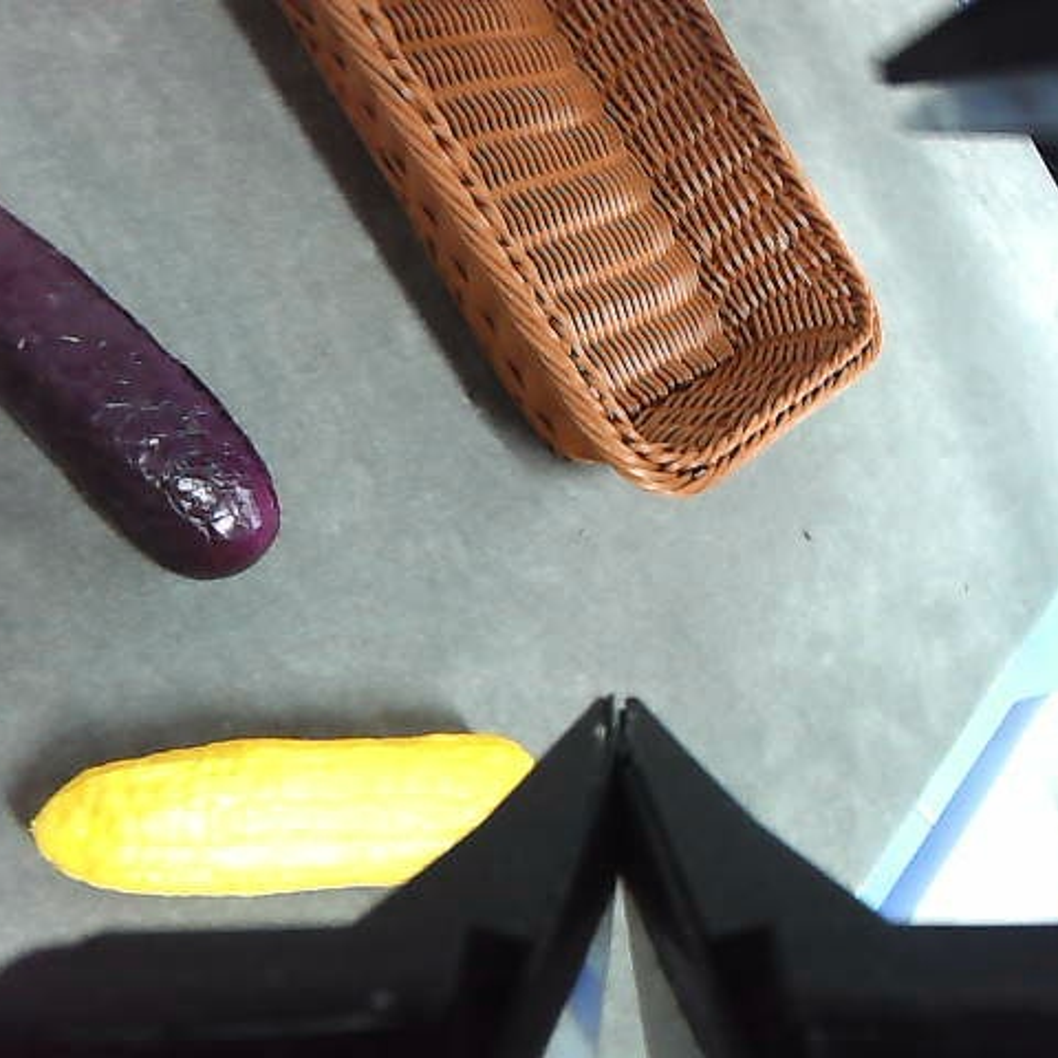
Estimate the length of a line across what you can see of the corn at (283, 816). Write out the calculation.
Real size ≈ 3.8 cm
Edges: (281, 740), (286, 894)
Apparent size = √((286 − 281)² + (894 − 740)²) = 154 px
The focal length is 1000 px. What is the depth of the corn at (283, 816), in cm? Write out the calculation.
Depth = focal length × real size ÷ apparent size = 1000 × 3.8 ÷ 154 = 24.7 cm
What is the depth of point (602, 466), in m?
0.399
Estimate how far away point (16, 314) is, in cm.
25.3
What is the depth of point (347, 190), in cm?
37.0
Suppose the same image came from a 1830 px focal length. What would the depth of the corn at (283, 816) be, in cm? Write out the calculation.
Depth = focal length × real size ÷ apparent size = 1830 × 3.8 ÷ 154 = 45.2 cm
